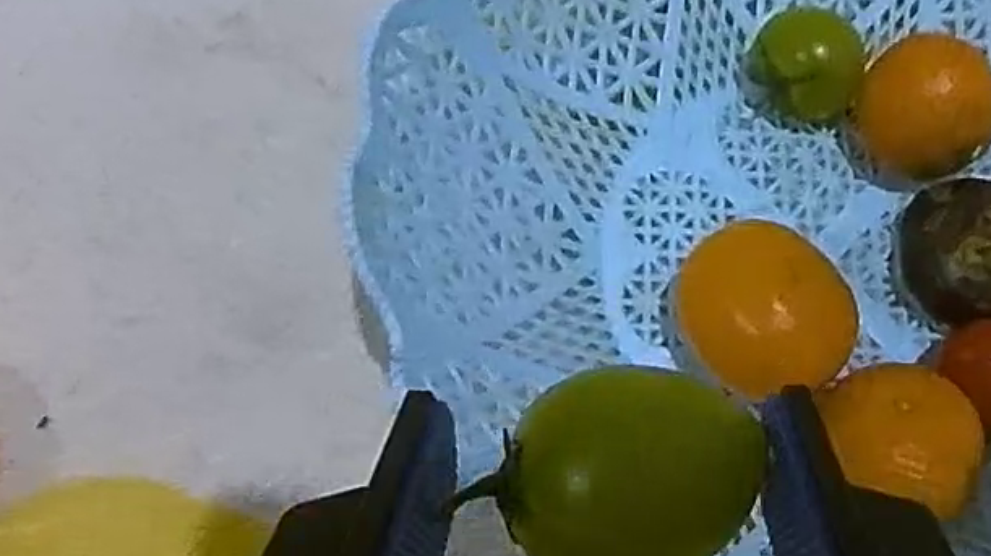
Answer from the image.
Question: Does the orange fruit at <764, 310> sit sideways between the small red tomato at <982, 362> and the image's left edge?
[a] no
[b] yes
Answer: [b] yes

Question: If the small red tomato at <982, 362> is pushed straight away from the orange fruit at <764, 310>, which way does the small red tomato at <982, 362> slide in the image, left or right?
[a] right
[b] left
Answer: [a] right

